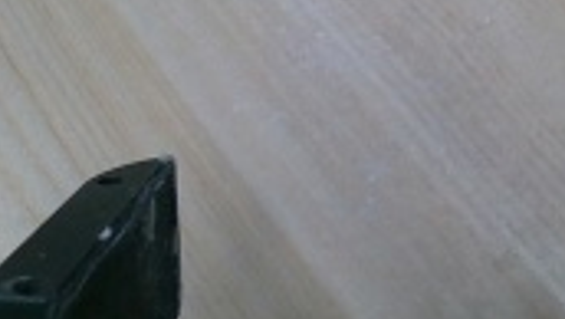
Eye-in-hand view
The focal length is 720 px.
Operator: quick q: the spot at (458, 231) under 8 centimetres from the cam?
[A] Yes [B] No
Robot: [B] No
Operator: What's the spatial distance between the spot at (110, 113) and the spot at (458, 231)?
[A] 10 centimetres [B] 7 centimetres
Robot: [B] 7 centimetres
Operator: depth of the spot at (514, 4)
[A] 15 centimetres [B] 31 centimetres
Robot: [A] 15 centimetres
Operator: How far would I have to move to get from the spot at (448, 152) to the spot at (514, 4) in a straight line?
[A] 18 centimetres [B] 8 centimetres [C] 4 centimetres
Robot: [C] 4 centimetres
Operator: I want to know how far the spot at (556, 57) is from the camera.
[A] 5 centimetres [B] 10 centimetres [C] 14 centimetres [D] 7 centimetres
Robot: [C] 14 centimetres
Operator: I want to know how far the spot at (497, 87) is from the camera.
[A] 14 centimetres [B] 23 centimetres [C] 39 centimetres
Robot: [A] 14 centimetres
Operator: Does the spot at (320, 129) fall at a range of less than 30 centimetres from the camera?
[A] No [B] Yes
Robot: [B] Yes
